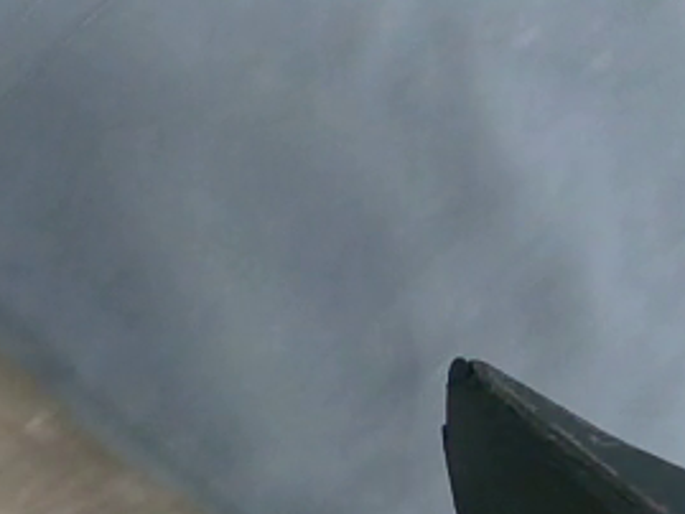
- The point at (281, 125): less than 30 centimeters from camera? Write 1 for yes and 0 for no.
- 1
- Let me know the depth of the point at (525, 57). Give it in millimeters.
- About 161 millimeters
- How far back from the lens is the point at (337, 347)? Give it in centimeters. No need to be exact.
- About 17 centimeters
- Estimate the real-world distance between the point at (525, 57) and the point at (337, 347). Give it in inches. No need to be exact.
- About 2 inches
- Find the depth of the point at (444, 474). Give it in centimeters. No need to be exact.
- About 18 centimeters
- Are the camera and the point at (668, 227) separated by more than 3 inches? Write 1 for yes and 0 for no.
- 1
